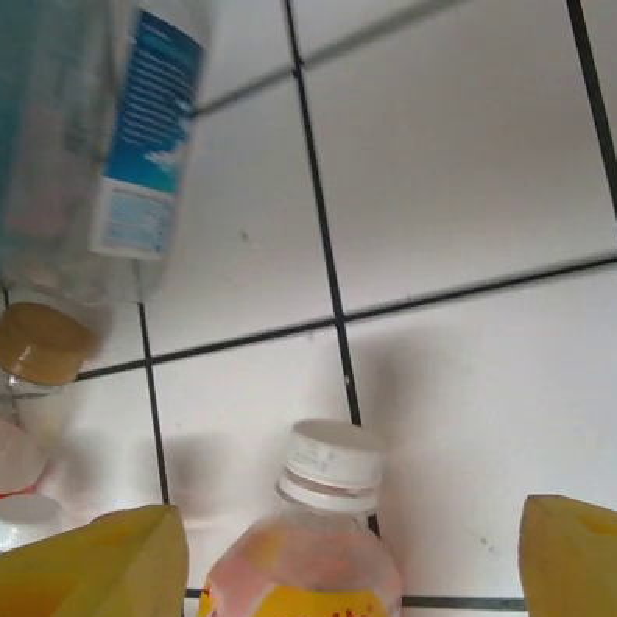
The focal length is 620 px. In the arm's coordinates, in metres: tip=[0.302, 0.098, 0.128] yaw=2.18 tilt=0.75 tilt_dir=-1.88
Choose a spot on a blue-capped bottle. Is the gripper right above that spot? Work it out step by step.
Blue-capped bottle: at (120, 49)
Spot straight below the gripper: (530, 447)
Gap right in the image ≈ -0.124 m
Gap up in the image ≈ 0.144 m
Image right, in the arm's axes = (cos(yaw), sin(yaw)) = (cos(2.18), sin(2.18)) = (-0.572, 0.820)
Image up, in the arm's axes = (-sin(yaw), cos(yaw)) = (-0.820, -0.572)
Move = gap right × image right + gap up × image up = -0.124 × (-0.572, 0.820) + 0.144 × (-0.820, -0.572) = (-0.047, -0.184) m
New position = tip + move = (0.302, 0.098) + (-0.047, -0.184) = (0.255, -0.086) m
Length of the move = √((-0.047)² + (-0.184)²) = 0.190 m
Lined up (within 0.02 m)? 0.190 ≥ 0.02, so no
